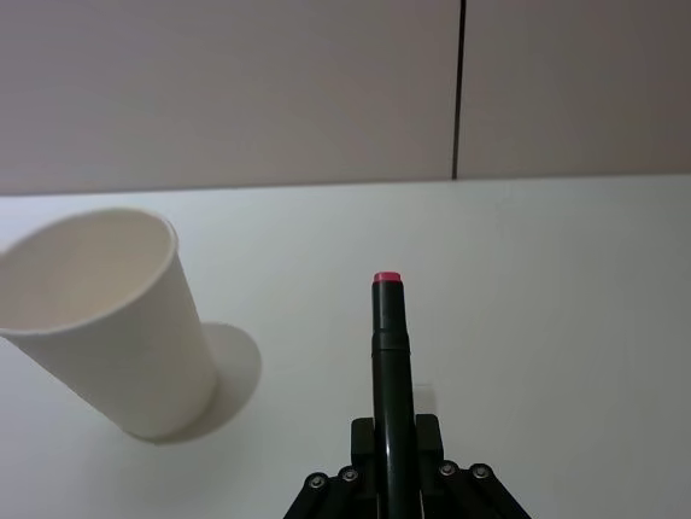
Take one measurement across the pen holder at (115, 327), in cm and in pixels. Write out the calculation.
Physical size ≈ 12.3 cm
Opposite edges: (66, 217), (136, 435)
Size in pixels = sqrt((136 - 66)^2 + (435 - 217)^2) = 229 px
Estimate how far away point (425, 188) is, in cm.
44.2
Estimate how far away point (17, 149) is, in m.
0.42
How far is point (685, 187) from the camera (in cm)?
43.0
